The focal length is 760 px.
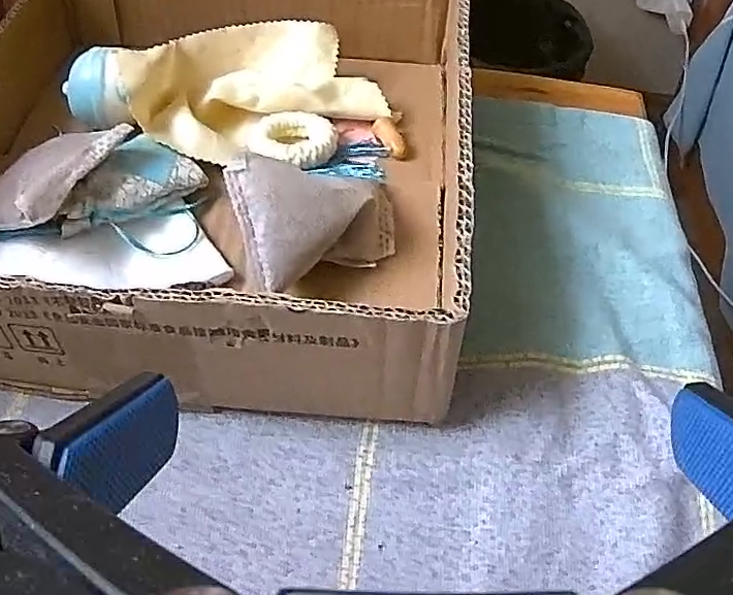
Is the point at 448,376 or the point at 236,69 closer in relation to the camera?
the point at 448,376

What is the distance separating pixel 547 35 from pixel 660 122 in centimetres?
26.1

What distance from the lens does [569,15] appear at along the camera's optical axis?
106.8cm

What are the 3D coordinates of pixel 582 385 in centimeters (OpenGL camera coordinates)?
(9.5, -4.0, -33.0)

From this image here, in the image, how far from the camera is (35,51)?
1.327ft

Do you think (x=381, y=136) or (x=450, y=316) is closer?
(x=450, y=316)

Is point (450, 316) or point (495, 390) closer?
point (450, 316)

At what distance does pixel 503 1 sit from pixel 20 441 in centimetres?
115.1

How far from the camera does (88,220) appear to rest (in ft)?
1.12

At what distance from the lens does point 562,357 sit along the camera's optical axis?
1.113 ft

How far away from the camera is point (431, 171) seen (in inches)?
15.34

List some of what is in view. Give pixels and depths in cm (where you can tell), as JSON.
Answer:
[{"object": "open cardboard box", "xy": [165, 345], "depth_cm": 27.9}, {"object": "white ring scrunchie", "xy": [299, 134]}, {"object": "checked cloth", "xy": [558, 242], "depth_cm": 38.3}, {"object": "pale blue bottle-like toy", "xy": [98, 88], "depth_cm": 37.0}, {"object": "yellow cloth", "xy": [248, 93], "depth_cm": 39.4}]

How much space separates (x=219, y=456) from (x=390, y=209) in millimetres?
137

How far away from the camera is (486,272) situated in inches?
14.56

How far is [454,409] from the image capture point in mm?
323

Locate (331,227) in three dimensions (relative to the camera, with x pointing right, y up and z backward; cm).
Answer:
(-1.5, 2.9, -32.1)

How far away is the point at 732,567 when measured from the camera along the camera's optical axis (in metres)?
0.06

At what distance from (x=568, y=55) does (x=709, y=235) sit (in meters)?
0.34
